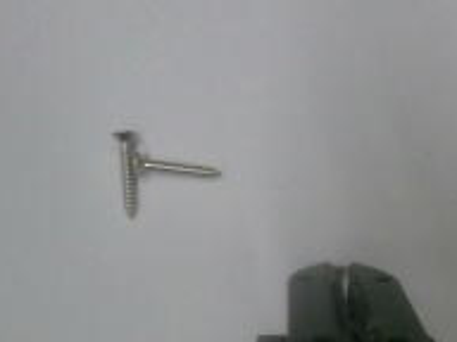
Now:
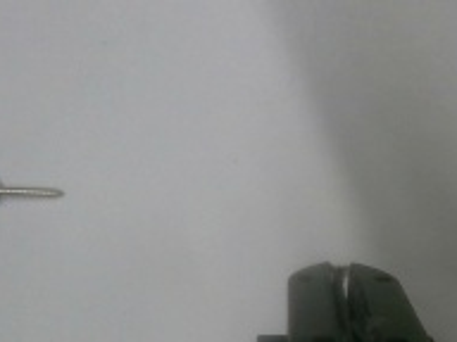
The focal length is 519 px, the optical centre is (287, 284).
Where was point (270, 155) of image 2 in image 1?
out of view
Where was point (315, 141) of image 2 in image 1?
out of view
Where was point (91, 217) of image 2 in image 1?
[251, 205]
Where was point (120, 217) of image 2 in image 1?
[285, 209]
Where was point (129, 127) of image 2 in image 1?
[303, 102]
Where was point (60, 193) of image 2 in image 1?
[216, 173]
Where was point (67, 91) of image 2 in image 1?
[233, 53]
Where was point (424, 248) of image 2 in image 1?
out of view
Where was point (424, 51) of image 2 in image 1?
out of view
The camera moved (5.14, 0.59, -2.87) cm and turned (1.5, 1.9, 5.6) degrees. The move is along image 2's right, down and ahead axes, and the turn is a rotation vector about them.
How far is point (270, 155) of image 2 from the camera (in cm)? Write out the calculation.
Same point in image 1: out of view, so can't triangulate
Estimated depth ≈ 18.8 cm
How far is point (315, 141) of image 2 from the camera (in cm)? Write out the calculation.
Same point in image 1: out of view, so can't triangulate
Estimated depth ≈ 18.9 cm
